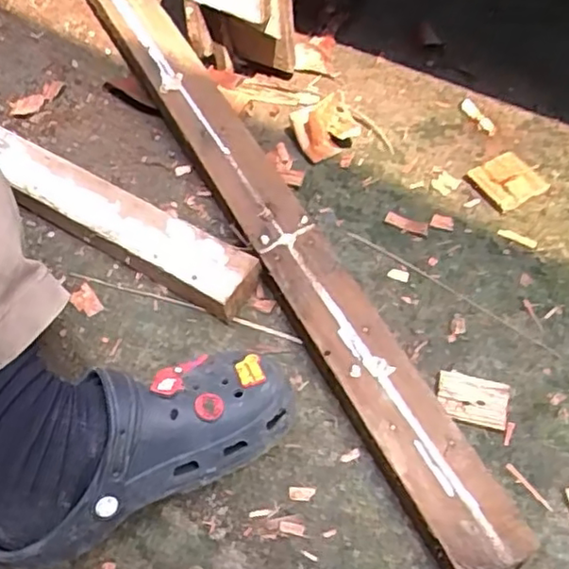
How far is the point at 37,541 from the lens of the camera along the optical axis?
1.434 ft

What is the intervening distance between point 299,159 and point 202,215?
0.125m

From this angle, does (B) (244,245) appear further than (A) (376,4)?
No

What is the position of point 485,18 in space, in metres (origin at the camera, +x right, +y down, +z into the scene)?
(0.249, -0.331, 0.836)

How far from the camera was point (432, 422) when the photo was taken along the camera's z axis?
0.508 metres

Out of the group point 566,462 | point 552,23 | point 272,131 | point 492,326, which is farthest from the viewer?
point 552,23

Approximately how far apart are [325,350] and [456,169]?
0.285 m

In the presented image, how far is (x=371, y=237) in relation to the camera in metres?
0.661

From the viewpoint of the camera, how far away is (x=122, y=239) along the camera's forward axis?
1.995ft

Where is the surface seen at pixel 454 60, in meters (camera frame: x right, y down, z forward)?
(0.205, -0.271, 0.810)

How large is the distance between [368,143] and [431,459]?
1.216 feet

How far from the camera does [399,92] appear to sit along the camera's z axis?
771 mm

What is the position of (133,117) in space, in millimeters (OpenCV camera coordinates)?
(-184, -203, 779)

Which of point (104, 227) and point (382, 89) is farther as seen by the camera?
point (382, 89)

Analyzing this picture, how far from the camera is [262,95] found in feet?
2.542

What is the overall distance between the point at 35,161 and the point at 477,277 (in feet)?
1.520

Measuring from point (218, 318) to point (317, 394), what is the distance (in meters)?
0.117

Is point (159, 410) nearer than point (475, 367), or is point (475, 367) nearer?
point (159, 410)

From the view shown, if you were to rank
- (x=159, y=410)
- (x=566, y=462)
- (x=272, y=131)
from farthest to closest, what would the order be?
(x=272, y=131), (x=566, y=462), (x=159, y=410)

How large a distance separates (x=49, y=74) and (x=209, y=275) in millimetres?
424

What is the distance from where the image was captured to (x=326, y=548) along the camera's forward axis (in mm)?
501

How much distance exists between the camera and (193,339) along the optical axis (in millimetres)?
593

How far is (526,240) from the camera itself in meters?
0.658
